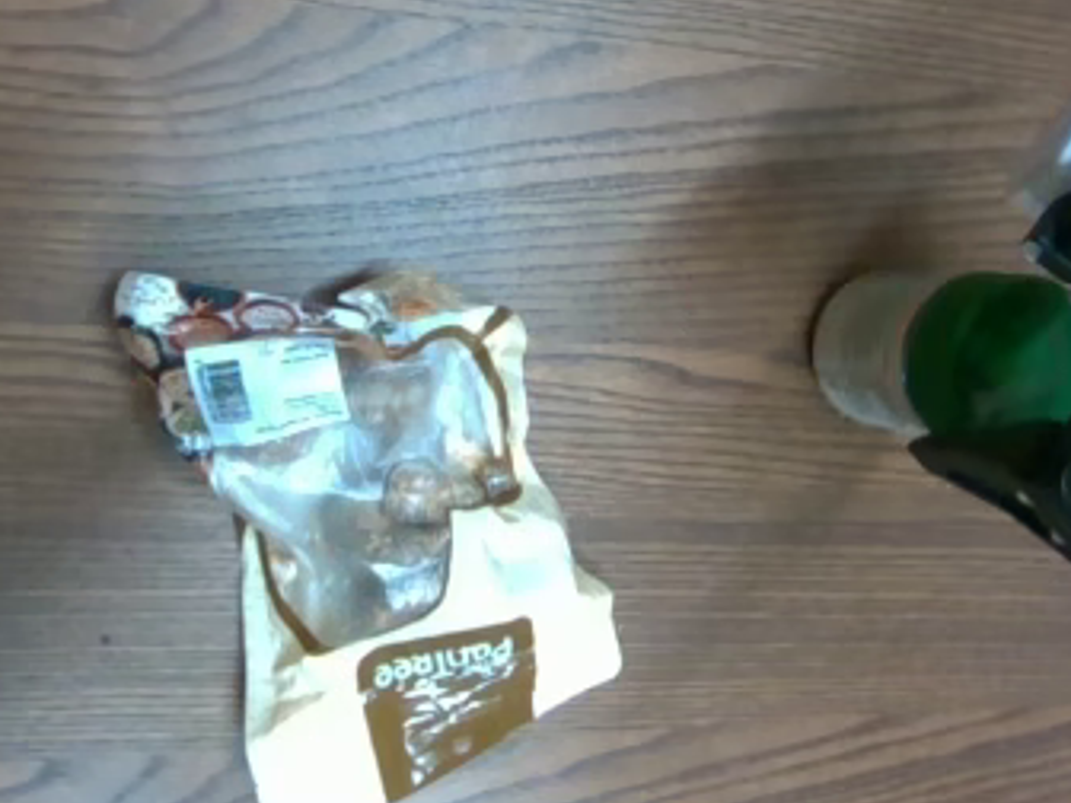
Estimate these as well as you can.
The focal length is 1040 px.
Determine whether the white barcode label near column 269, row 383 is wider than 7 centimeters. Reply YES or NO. NO
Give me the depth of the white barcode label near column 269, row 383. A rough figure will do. ~35 centimeters
